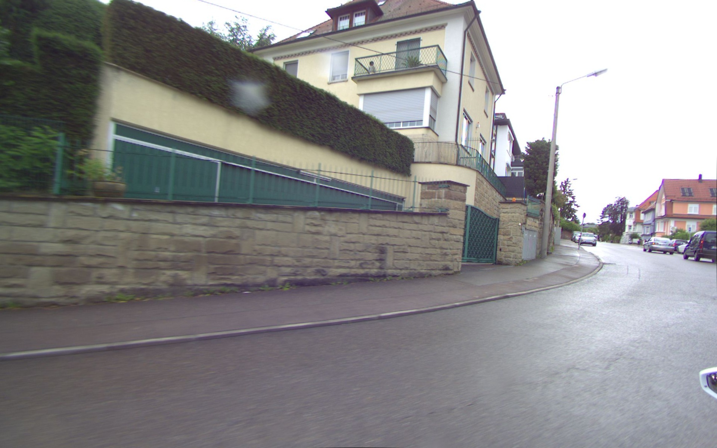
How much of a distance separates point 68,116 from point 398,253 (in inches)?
307

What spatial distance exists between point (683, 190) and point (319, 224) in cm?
8526

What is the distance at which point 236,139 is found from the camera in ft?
33.1

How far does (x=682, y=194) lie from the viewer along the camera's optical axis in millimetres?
67756

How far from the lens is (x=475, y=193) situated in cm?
1883

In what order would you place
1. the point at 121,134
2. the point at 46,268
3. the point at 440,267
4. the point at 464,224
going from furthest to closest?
the point at 464,224 → the point at 440,267 → the point at 121,134 → the point at 46,268

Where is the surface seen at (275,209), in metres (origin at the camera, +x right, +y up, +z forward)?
(-1.91, 0.37, 8.17)

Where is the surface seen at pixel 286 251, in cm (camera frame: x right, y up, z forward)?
(-169, -54, 830)

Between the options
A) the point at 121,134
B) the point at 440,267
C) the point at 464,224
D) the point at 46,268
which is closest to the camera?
the point at 46,268

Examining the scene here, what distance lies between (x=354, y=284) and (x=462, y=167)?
11.0 metres

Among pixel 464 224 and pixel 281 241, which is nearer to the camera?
pixel 281 241

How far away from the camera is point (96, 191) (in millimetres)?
6545

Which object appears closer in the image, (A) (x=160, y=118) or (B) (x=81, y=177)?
(B) (x=81, y=177)

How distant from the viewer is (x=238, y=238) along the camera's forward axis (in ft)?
25.6

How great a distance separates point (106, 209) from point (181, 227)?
4.13 ft

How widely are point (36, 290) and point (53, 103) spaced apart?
3359 mm

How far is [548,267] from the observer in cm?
1359

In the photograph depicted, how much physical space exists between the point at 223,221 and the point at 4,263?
11.4ft

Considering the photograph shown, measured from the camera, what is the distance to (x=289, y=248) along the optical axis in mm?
8326

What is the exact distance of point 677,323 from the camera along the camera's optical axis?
21.2ft

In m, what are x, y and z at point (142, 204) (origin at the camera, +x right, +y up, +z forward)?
(-4.11, 0.40, 6.92)

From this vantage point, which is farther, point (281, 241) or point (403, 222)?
point (403, 222)

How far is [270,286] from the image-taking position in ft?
26.2
